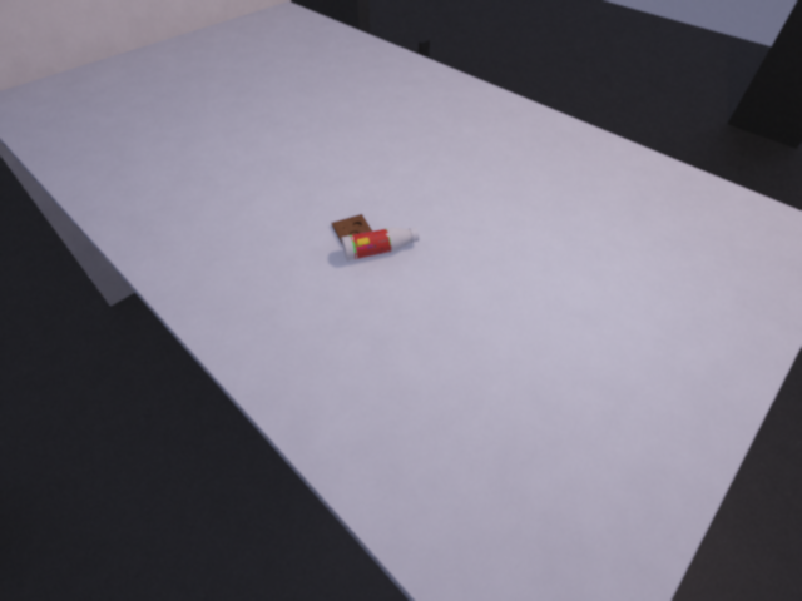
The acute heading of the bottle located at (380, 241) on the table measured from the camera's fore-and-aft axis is 72 deg.
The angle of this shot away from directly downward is 40 deg.
